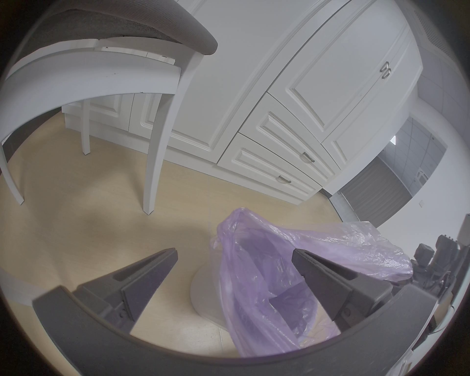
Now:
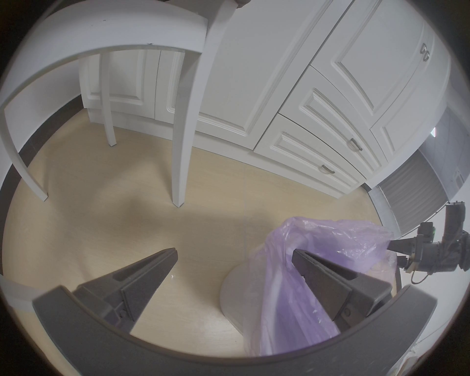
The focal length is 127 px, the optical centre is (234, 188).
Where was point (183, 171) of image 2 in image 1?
[155, 181]
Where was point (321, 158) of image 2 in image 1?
[277, 170]
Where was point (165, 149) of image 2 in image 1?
[136, 161]
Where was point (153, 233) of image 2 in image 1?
[126, 238]
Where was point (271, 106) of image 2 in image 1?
[232, 126]
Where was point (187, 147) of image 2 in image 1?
[159, 161]
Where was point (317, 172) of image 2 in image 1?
[275, 182]
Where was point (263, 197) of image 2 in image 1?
[225, 206]
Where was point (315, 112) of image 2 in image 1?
[270, 131]
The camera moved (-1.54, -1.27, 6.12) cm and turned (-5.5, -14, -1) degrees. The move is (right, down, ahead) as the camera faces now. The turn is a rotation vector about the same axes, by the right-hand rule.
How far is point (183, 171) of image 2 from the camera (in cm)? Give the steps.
In image 1: (155, 181)
Lens distortion: too large to triangulate
Depth by eye ~ 24.4 cm
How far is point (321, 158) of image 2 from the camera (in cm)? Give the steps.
In image 1: (277, 170)
Lens distortion: too large to triangulate
Depth by eye ~ 51.1 cm
